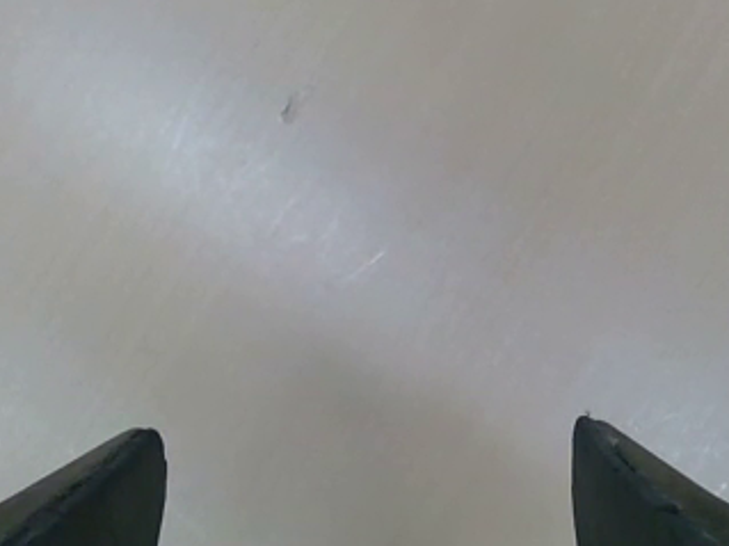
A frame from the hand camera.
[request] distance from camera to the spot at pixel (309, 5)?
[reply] 32.8 cm.
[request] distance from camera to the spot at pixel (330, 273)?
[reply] 31.2 cm.
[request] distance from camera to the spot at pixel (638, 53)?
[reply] 30.7 cm.
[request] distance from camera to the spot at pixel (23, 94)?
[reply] 34.1 cm.
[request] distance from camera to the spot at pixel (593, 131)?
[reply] 30.5 cm.
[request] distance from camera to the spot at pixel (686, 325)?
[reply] 29.0 cm.
